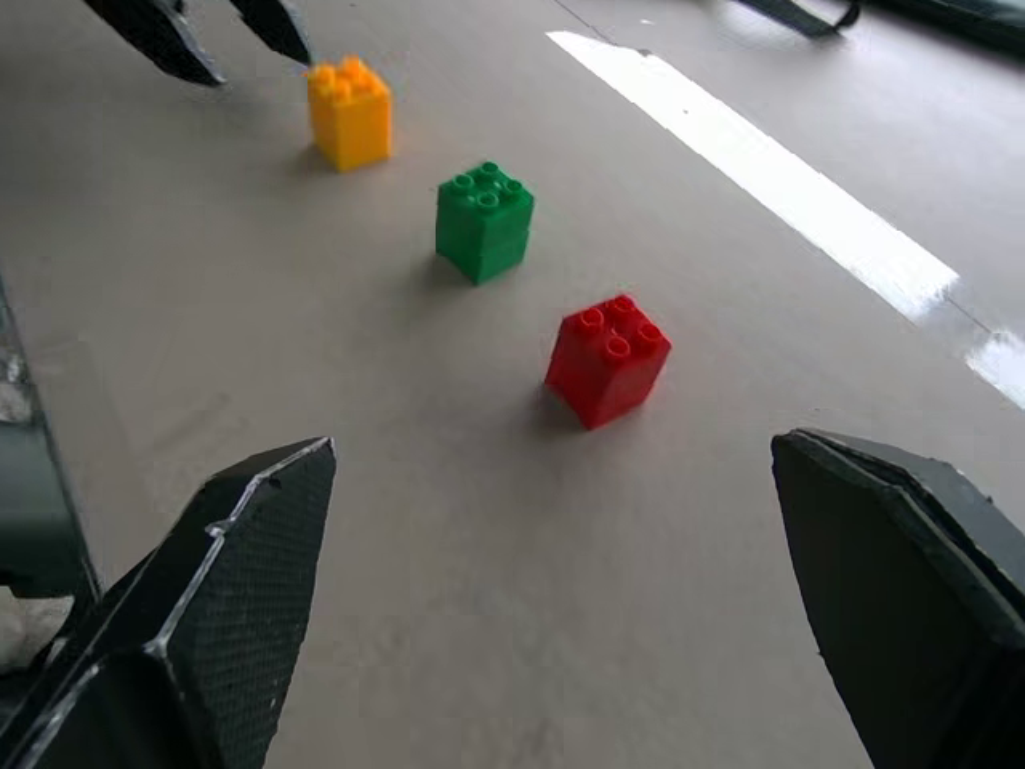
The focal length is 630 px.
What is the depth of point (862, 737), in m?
0.075
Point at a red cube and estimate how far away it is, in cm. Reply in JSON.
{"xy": [606, 358], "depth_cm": 22.2}
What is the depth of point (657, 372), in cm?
24.2
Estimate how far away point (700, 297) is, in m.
0.298
